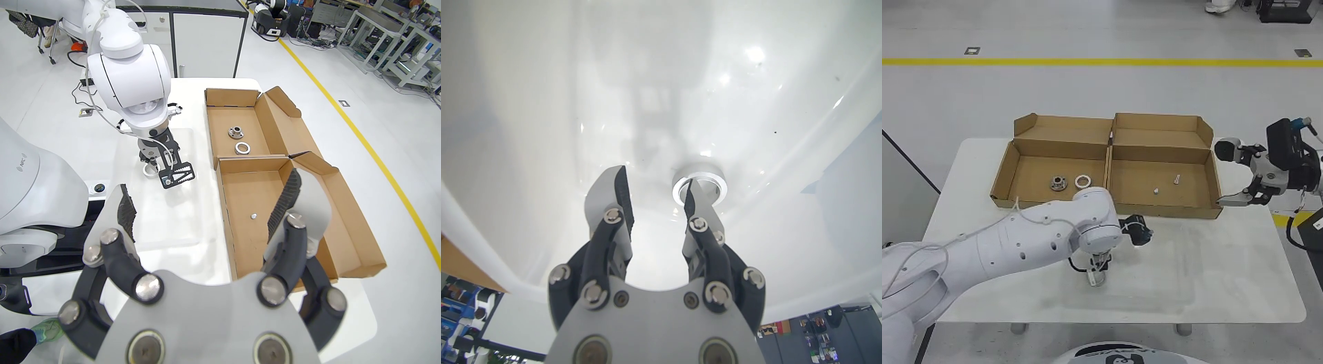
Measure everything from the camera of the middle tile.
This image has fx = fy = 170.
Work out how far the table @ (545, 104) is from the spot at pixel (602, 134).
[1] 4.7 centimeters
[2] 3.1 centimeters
1
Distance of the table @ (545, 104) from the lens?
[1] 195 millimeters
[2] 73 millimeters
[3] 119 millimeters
3
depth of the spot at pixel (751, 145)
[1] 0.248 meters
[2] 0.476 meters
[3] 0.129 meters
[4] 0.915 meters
3
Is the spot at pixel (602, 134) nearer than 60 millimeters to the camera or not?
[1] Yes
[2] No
2
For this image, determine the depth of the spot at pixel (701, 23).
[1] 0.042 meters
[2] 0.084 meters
2
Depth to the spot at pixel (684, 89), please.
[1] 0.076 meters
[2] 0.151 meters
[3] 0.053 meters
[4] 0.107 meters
4
